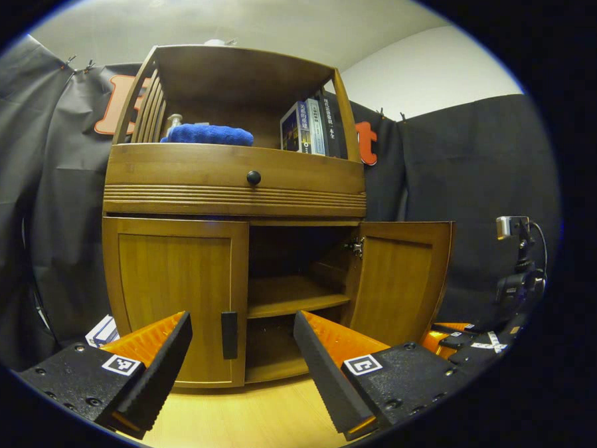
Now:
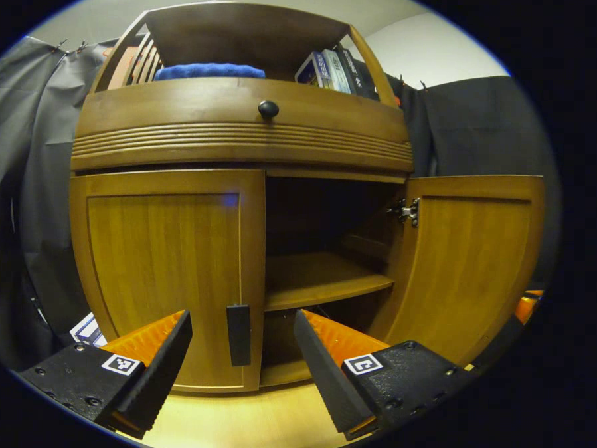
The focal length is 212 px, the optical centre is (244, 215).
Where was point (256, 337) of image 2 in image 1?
[241, 338]
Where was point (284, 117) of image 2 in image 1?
[265, 183]
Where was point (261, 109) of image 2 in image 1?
[248, 177]
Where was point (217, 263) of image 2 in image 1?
[214, 284]
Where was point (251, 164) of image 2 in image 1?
[240, 218]
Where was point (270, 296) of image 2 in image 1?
[251, 307]
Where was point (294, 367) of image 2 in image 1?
[273, 368]
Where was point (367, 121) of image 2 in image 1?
[330, 179]
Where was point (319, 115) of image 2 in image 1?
[291, 179]
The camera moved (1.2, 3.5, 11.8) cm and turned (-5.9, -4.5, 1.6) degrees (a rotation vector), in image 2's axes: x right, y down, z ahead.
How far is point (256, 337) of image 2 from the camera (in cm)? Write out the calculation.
Same point in image 1: (241, 338)
Lens distortion: too large to triangulate
Estimated depth ≈ 27.8 cm
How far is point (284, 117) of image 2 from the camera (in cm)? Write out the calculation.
Same point in image 1: (265, 183)
Lens distortion: too large to triangulate
Estimated depth ≈ 24.0 cm
